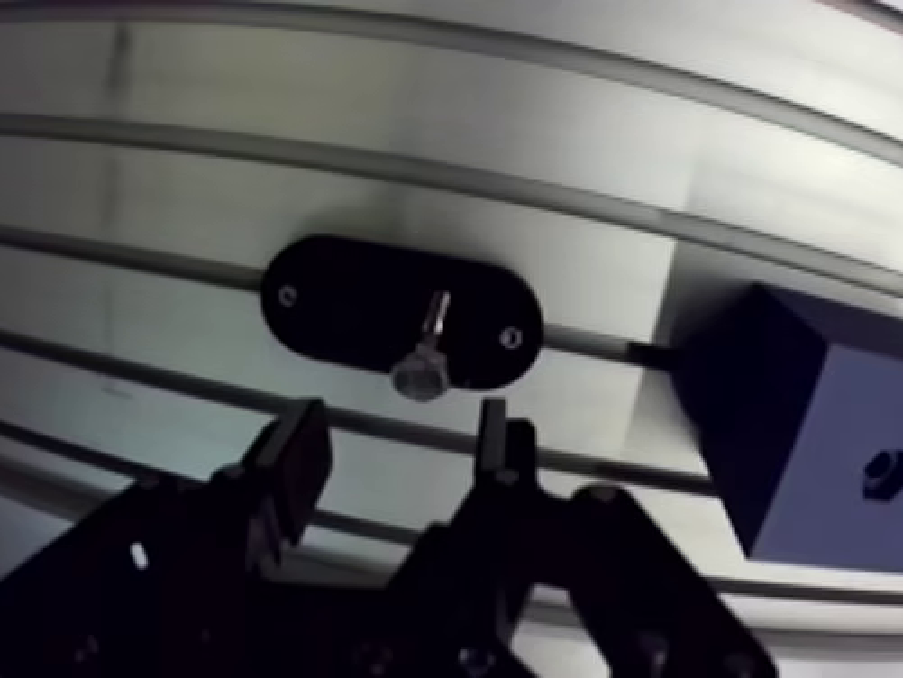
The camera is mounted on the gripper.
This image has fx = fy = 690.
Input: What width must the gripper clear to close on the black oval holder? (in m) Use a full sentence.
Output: The black oval holder has a width of 0.044 metres.
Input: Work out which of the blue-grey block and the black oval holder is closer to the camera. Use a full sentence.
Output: Of the blue-grey block and the black oval holder, the camera is closer to the blue-grey block.
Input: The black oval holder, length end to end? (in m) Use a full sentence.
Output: The estimated length of the black oval holder is 0.104 metres.
